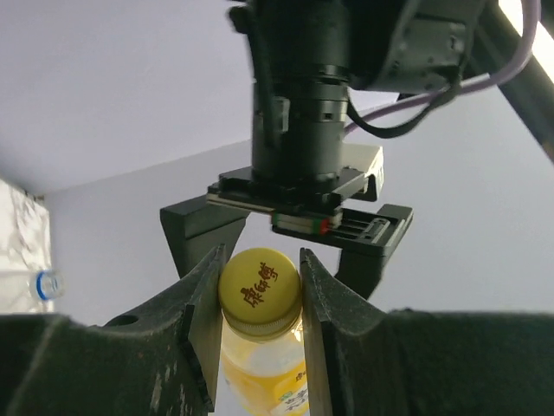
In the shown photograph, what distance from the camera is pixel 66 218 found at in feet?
2.62

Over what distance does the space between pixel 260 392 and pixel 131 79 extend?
1.971ft

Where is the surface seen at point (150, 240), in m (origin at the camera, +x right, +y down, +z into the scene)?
(-0.302, 0.070, 0.789)

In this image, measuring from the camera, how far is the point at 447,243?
0.76 metres

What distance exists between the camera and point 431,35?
0.19 meters

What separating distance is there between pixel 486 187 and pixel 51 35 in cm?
90.4

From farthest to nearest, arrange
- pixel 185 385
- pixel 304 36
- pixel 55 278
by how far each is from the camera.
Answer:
pixel 55 278
pixel 304 36
pixel 185 385

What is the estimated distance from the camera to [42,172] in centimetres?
74.8

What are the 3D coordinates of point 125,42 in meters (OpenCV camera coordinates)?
(-0.244, -0.265, 0.532)

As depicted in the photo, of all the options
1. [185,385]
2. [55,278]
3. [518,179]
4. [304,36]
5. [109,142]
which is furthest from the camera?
[518,179]

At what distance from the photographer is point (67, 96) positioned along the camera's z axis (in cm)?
58.9

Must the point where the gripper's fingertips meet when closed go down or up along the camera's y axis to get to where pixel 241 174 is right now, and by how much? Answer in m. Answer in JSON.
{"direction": "up", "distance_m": 0.041}

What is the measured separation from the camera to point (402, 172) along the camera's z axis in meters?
0.81

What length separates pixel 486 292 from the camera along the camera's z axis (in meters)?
0.72

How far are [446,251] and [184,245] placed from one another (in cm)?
69.5

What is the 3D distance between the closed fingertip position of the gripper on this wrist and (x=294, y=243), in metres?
0.64

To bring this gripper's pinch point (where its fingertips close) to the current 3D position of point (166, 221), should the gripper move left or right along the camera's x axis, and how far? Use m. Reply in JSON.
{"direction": "left", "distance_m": 0.067}

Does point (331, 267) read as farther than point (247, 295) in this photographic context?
Yes

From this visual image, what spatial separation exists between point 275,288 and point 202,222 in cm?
11.0

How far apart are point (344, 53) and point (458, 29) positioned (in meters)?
0.07

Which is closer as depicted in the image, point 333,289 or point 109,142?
point 333,289

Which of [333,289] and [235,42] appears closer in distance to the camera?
[333,289]

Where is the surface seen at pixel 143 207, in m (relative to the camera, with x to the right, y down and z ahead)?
(-0.329, -0.007, 0.817)

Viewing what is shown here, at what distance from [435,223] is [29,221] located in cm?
89.1

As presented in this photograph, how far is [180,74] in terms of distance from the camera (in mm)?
622

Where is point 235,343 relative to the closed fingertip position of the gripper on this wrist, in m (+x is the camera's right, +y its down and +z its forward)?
(-0.012, 0.034, -0.012)

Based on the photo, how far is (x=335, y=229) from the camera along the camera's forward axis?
19.5cm
